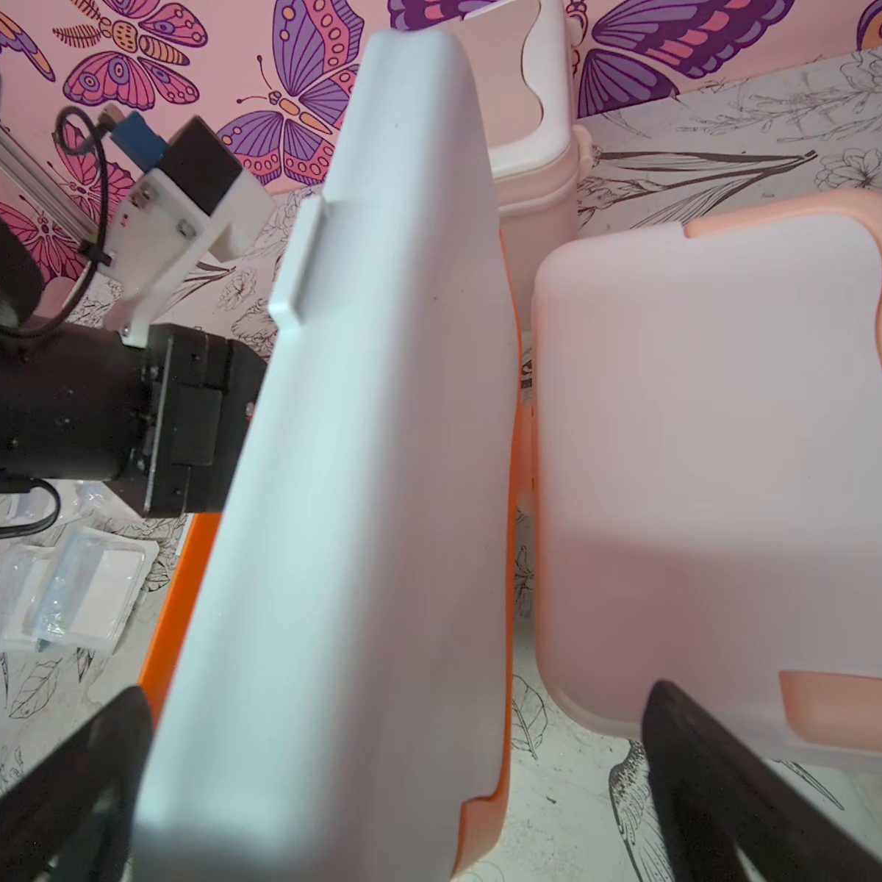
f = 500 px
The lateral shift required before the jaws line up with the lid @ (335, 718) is 9 millimetres left.
